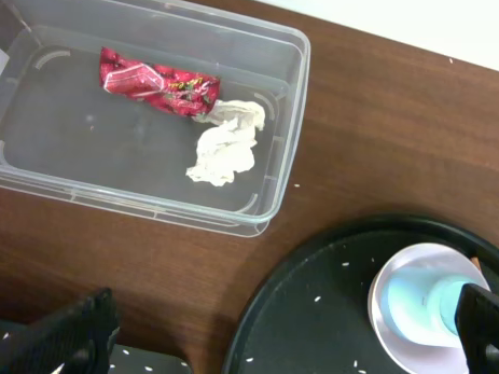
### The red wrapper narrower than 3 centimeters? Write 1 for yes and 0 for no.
0

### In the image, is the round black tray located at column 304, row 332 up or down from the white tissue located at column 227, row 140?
down

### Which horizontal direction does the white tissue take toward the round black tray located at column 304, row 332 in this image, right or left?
right

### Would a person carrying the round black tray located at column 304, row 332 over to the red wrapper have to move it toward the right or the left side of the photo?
left

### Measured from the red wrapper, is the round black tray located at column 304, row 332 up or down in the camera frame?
down

